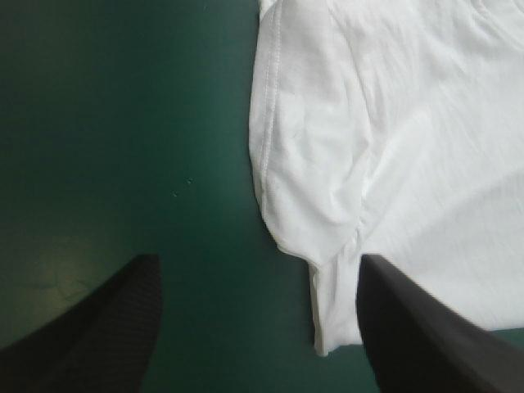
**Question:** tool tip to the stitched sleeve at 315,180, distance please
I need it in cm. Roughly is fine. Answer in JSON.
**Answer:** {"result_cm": 15}

